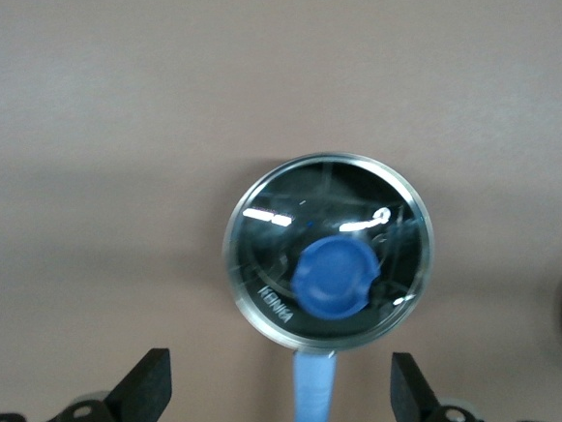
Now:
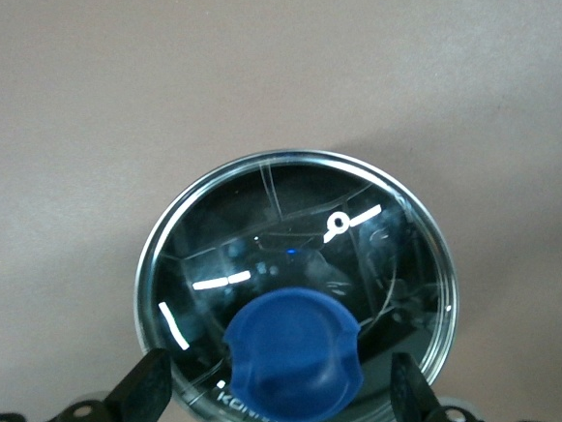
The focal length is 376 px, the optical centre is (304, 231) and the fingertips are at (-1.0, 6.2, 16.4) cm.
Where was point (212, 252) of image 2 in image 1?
[289, 199]
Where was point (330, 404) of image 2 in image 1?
[342, 310]
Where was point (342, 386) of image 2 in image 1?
[354, 303]
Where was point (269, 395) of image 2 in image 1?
[311, 292]
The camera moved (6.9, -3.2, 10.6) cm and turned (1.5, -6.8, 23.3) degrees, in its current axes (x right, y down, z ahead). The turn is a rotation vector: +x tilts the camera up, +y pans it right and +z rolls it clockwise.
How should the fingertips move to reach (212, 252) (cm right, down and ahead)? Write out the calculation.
In image 1: (289, 199)
Lens distortion: small
Corrected for the turn = (289, 199) rotated by (-1.5, 6.8, -23.3) degrees = (323, 208)
Shift in x = 323 - 212 = 111 px
Pixels from centre = 323 - 304 = 19 px
Depth = (focal length * move right - pixels from centre * move ahead) / shift = (376 * 6.9 - 19 * 10.6) / 111 = (2594.4 - 201.4) / 111 = 2393 / 111 = 21.6 cm
Right of the camera = (x - centre x) * depth / focal length = (212 - 304) * 21.6 / 376 = -5.3 cm
Down from the camera = (y - centre y) * depth / focal length = (252 - 231) * 21.6 / 376 = 1.2 cm
Offset = (right, down, depth) - fingertips = (-5.3, 1.2, 21.6) - (-1.0, 6.2, 16.4) = (-4.3, -5.0, 5.2) cm
If I closed now, would that point be between the fingertips? no
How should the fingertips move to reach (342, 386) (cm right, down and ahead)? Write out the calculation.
In image 1: (354, 303)
Lens distortion: small
Corrected for the turn = (354, 303) rotated by (-1.5, 6.8, -23.3) degrees = (427, 279)
Shift in y = 279 - 386 = -107 px
Pixels from centre = 279 - 231 = 48 px
Depth = (focal length * move down - pixels from centre * move ahead) / shift = (376 * (-3.2) - 48 * 10.6) / (-107) = (-1203.2 - 508.8) / (-107) = -1712 / (-107) = 16.0 cm
Right of the camera = (x - centre x) * depth / focal length = (342 - 304) * 16.0 / 376 = 1.6 cm
Down from the camera = (y - centre y) * depth / focal length = (386 - 231) * 16.0 / 376 = 6.6 cm
Offset = (right, down, depth) - fingertips = (1.6, 6.6, 16.0) - (-1.0, 6.2, 16.4) = (2.6, 0.4, -0.4) cm
If I closed now, would that point be between the fingertips? maybe
